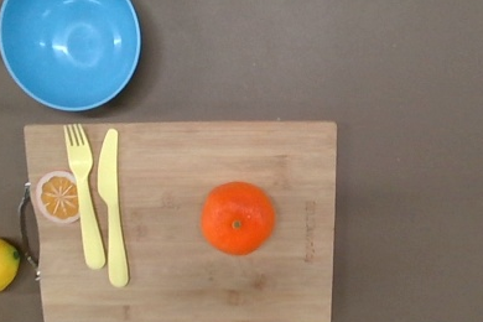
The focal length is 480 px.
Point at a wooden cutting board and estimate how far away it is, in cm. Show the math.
Pixel: (182, 227)
Edge pixels: (39, 228), (333, 228)
Apparent size = 333 − 39 = 294 px
Actual size ≈ 32.2 cm
Distance = focal length × actual size ÷ apparent size = 480 × 32.2 ÷ 294 = 52.6 cm
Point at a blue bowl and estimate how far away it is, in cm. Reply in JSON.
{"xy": [69, 34], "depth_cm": 48.3}
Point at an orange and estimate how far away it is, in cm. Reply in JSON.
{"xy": [238, 217], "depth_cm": 45.9}
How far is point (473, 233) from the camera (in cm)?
52.7
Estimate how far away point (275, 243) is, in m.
0.522
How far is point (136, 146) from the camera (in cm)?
50.5
